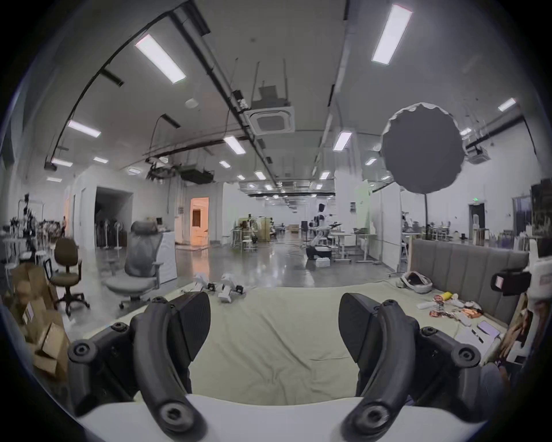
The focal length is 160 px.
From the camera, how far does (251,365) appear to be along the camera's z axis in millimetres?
432

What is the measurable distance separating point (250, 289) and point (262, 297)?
0.556 feet

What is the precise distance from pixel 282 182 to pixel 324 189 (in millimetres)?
2243

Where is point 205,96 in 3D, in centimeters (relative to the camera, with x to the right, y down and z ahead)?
(-235.3, -418.9, 406.4)

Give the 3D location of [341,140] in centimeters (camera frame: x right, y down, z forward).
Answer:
(196.5, -242.0, 425.5)

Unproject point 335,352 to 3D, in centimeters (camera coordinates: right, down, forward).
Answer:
(23.2, 51.2, 47.8)

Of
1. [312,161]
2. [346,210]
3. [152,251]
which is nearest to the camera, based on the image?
[152,251]

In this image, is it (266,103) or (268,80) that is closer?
(266,103)

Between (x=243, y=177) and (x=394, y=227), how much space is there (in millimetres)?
7160

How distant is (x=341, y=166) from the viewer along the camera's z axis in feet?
20.835

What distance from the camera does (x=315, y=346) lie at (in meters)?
0.534

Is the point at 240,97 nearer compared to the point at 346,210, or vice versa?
the point at 240,97

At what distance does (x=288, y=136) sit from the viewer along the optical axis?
23.012 ft

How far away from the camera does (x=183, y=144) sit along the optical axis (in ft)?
21.697

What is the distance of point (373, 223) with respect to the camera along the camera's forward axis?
3871mm

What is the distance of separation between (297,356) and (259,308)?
1.528ft

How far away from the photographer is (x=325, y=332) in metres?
0.622

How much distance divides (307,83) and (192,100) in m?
3.589

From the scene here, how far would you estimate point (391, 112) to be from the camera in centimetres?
412.0

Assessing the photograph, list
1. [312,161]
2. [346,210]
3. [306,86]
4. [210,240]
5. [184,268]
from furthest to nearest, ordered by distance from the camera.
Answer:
[312,161]
[210,240]
[346,210]
[306,86]
[184,268]

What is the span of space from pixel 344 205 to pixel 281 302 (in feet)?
19.432

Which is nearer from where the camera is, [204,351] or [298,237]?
[204,351]

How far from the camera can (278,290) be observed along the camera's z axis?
1199 mm
